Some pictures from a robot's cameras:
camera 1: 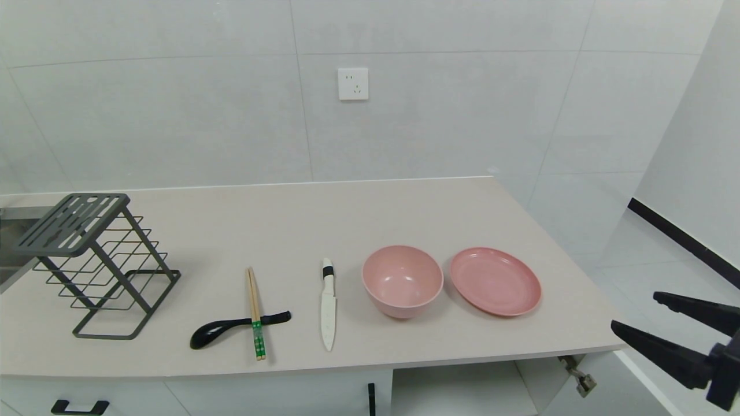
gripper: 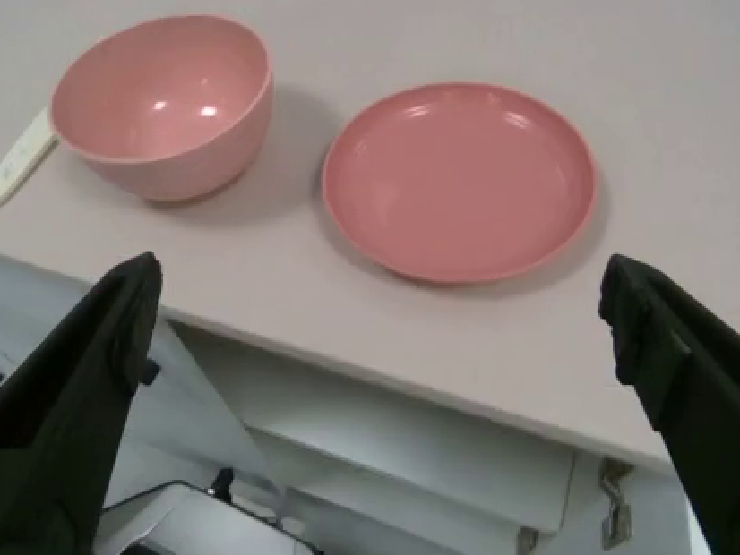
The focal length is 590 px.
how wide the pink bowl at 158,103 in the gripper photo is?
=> 0.145 meters
